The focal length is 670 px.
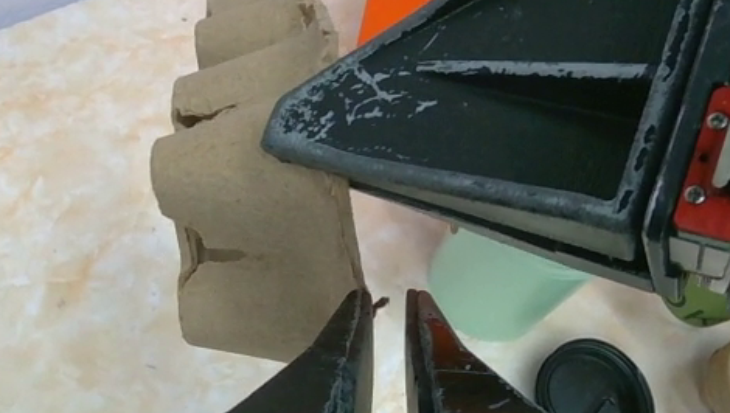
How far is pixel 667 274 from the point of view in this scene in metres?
0.099

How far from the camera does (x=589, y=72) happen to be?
0.341 feet

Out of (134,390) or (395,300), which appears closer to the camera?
(134,390)

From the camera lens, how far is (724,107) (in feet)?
0.275

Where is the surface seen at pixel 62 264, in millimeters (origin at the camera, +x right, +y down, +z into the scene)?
(-231, 45, 520)

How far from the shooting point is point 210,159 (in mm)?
158

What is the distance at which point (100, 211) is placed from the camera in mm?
544

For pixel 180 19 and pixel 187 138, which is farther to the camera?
pixel 180 19

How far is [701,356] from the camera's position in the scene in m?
0.558

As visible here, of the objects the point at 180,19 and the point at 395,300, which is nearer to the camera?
the point at 395,300

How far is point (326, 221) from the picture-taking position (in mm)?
154

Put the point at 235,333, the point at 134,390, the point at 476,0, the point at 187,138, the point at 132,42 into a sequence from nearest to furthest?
the point at 476,0, the point at 187,138, the point at 235,333, the point at 134,390, the point at 132,42

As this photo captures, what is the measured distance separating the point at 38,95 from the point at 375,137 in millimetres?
541

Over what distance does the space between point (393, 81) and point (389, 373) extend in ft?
1.357

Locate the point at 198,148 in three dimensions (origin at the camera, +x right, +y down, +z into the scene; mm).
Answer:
(-39, -14, 160)

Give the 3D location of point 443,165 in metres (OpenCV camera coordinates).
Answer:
(0.014, -0.007, 0.120)

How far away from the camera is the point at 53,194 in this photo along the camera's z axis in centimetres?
54.5

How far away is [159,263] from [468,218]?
1.439ft

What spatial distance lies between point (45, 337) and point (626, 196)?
0.492 m

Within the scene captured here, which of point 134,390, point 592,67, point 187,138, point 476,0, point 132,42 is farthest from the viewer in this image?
point 132,42

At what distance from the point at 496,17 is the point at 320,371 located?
0.072m

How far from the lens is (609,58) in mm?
111

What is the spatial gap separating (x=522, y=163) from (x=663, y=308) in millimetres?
527
